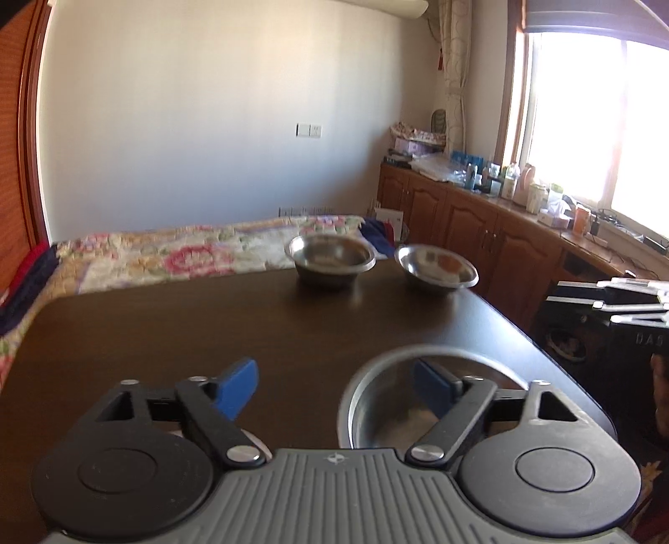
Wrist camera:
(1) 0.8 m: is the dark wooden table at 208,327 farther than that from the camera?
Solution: No
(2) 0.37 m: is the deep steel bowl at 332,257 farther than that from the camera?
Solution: Yes
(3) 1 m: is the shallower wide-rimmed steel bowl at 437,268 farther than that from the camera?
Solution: No
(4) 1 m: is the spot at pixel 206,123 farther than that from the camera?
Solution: Yes
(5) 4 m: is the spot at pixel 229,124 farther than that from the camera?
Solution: No
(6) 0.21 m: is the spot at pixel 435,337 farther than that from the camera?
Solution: Yes
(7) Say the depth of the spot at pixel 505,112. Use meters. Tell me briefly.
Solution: The spot at pixel 505,112 lies at roughly 1.51 m from the camera.
